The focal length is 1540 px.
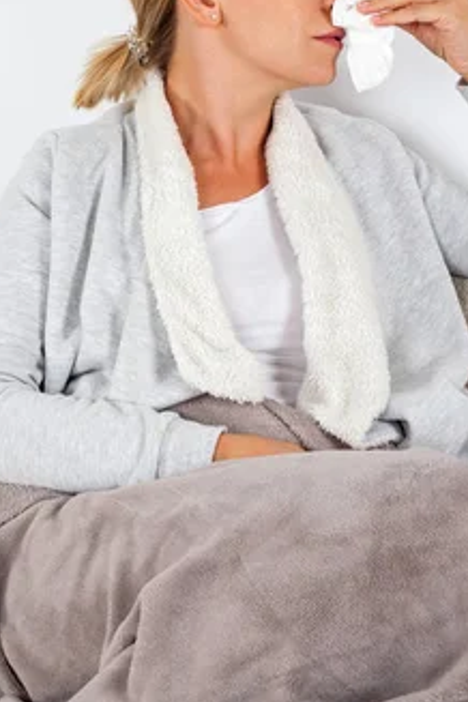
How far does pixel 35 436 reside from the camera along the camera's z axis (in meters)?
1.75

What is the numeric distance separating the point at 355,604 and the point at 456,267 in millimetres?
727

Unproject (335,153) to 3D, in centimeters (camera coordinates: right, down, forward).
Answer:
(14, -27, 207)

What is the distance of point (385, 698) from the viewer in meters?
1.47

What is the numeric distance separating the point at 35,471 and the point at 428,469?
48 cm

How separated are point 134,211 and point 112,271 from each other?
0.09 meters

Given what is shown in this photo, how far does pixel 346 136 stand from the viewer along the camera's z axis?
2097mm

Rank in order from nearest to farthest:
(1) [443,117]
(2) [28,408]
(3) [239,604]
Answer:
(3) [239,604] → (2) [28,408] → (1) [443,117]

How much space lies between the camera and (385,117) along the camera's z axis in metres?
2.26

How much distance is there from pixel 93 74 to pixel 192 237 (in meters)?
0.34

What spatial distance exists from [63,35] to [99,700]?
1138 mm

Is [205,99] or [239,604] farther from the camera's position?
[205,99]

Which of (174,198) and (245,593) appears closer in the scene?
(245,593)

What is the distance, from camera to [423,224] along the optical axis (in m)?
2.03

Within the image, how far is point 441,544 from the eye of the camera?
4.81 ft

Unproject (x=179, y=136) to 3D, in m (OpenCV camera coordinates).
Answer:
(-0.07, -0.28, 1.98)

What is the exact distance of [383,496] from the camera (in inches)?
58.7

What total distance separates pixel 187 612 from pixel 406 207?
2.49ft

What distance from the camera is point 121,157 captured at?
78.6 inches

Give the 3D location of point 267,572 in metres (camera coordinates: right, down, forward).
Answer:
(0.03, 0.21, 1.47)

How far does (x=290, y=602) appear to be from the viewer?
4.78 ft

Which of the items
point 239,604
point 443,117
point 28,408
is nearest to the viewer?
point 239,604
